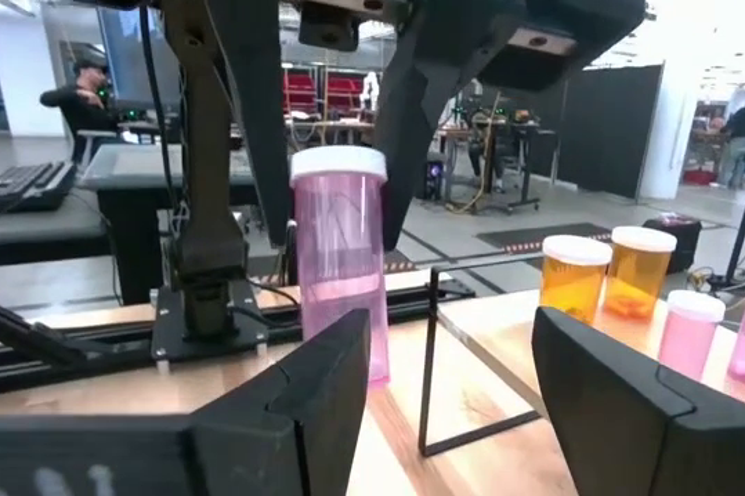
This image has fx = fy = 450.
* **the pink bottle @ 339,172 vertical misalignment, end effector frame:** Up 3 cm.
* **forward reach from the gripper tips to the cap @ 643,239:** 22 cm.
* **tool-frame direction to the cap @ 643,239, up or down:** Down.
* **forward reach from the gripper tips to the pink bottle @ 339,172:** 2 cm.
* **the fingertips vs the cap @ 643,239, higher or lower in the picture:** Lower.
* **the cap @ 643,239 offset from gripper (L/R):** Right 16 cm.
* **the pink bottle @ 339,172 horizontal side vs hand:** Left.
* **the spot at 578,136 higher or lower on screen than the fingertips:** Higher.
